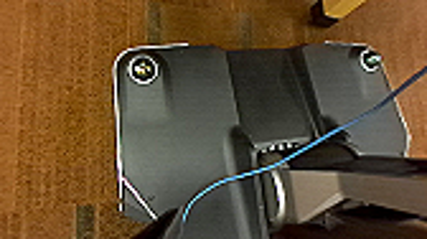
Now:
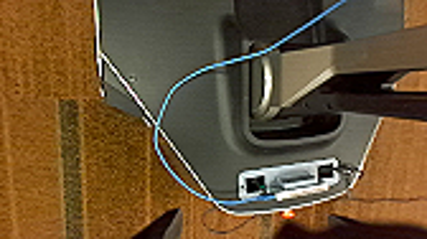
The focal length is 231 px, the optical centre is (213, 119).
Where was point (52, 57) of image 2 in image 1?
[73, 165]
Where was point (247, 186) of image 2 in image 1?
out of view
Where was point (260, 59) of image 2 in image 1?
[270, 173]
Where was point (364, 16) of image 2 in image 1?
[358, 108]
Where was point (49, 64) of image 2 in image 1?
[70, 172]
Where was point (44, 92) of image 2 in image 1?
[63, 200]
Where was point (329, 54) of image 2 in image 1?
[335, 180]
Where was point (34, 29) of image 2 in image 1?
[59, 142]
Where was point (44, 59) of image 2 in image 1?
[66, 168]
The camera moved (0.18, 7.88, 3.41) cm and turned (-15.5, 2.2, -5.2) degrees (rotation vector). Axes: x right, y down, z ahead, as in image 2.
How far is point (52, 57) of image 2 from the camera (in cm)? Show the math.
In image 1: (73, 165)
Lens distortion: small
Without the rotation = (73, 165) rotated by (15.5, -2.2, 5.2) degrees = (61, 89)
Parallax in y = 89 - 57 = 32 px
Pixels from centre = 89 - 119 = -30 px
Depth = (focal length × move down - pixels from centre × move ahead) / parallax = (231 × 7.88 - (-30) × 3.41) / 32 = (1820.28 - (-102.3)) / 32 = 1922.58 / 32 = 60.1 cm
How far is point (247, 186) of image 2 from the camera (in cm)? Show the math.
In image 1: out of view, so can't triangulate
Estimated depth ≈ 41.9 cm
